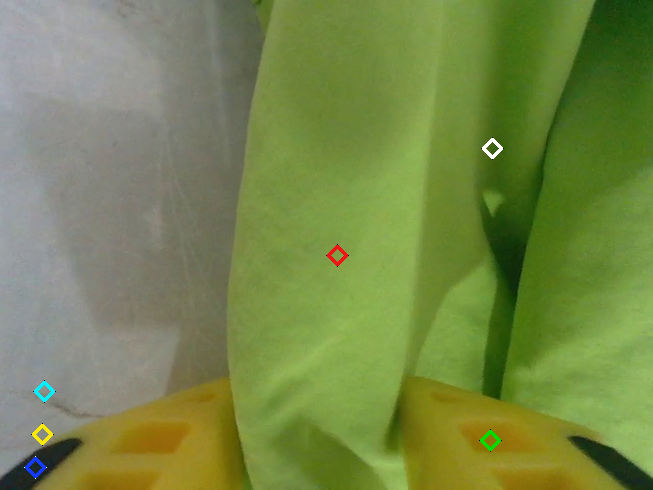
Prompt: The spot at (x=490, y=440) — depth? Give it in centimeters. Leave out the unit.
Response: 7.1

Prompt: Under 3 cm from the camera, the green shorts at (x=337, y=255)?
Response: nope

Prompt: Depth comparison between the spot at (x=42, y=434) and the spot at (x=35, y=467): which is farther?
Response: spot at (x=42, y=434)

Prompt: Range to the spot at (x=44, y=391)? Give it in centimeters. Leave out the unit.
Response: 7.9

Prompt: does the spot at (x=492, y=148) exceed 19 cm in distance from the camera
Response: nope

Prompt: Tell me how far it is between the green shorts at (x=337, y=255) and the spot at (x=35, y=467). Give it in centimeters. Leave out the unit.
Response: 5.3

